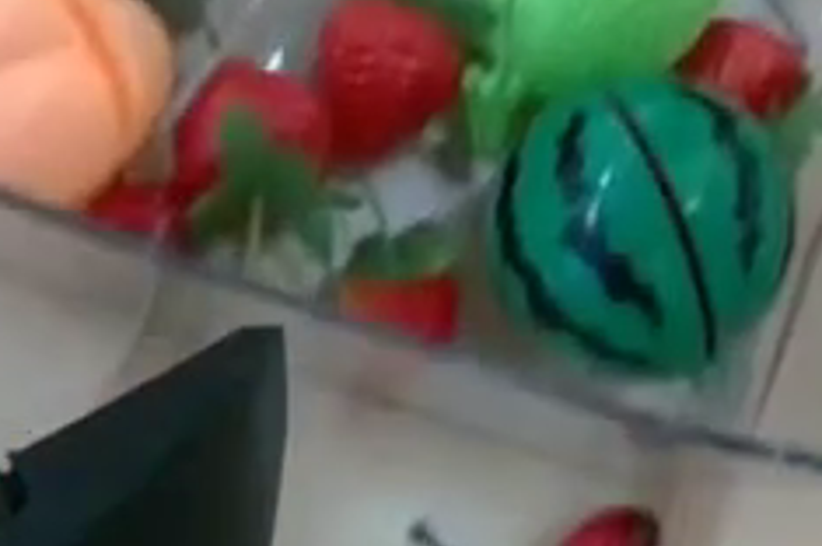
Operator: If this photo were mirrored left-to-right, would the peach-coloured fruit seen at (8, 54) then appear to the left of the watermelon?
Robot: no
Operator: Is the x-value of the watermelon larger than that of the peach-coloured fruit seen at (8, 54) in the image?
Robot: yes
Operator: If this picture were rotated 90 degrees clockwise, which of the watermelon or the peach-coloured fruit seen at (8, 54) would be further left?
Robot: the watermelon
